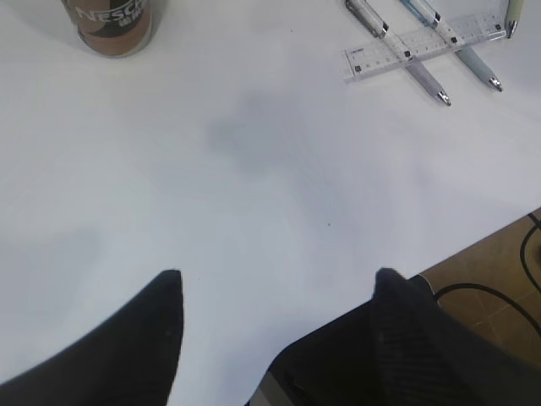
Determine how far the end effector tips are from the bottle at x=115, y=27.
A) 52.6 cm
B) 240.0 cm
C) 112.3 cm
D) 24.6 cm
D) 24.6 cm
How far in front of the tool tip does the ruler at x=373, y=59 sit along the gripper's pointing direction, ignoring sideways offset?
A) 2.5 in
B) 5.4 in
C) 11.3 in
C) 11.3 in
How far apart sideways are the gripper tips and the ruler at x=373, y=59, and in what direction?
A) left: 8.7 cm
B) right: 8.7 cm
B) right: 8.7 cm
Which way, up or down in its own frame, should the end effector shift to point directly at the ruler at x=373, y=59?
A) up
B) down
A) up
